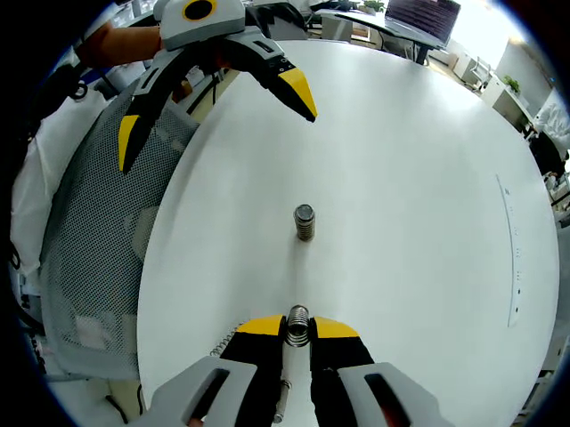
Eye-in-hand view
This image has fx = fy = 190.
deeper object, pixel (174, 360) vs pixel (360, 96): pixel (360, 96)
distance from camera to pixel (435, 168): 20 cm
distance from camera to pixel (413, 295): 16 cm
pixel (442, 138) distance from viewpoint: 22 cm
